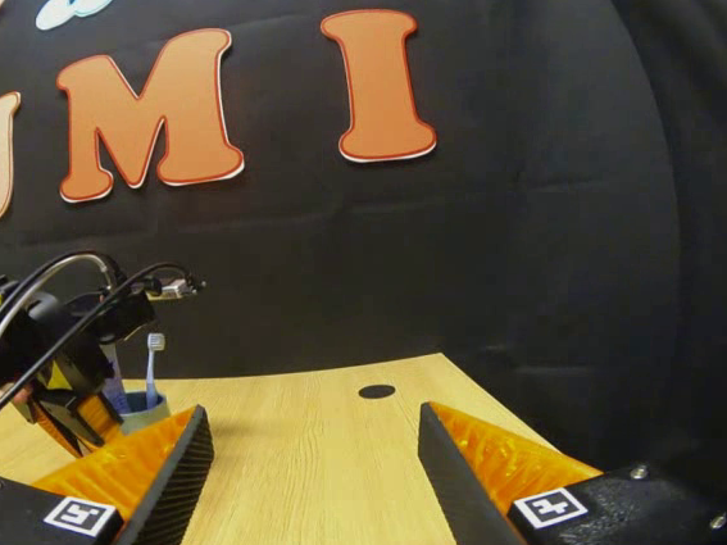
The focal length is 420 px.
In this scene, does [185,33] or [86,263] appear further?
[86,263]

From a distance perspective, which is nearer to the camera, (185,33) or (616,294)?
(185,33)

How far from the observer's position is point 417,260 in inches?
25.44

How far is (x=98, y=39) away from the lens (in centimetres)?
54.6

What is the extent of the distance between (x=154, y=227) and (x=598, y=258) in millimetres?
763

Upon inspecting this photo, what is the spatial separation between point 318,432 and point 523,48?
0.739m

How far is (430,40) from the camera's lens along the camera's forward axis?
1.902 ft

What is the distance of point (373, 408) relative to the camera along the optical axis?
490 mm

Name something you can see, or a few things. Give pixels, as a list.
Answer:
- cup (142, 410)

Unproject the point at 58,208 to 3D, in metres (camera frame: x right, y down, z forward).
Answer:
(-0.563, -0.124, 0.606)

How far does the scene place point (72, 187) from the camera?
0.597 meters

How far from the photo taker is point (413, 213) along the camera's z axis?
62.9cm

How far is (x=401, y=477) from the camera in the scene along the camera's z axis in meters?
0.315

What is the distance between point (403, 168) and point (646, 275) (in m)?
0.509

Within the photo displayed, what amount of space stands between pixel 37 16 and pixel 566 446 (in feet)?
5.118

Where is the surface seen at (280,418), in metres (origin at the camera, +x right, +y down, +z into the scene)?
(-0.097, 0.209, 0.478)

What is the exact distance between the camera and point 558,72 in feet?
1.930
